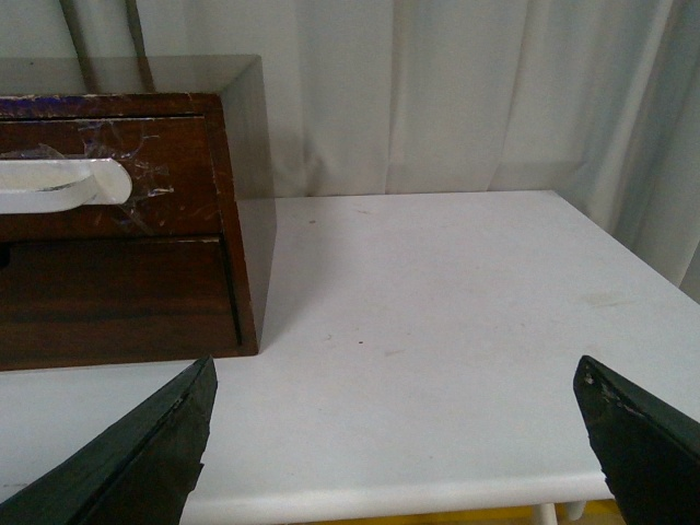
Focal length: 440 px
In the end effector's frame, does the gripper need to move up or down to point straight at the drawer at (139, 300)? down
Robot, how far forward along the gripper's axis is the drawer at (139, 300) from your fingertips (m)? 0.198
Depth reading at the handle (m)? 0.278
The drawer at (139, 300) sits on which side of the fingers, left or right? left
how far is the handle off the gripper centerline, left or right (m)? left: 0.204
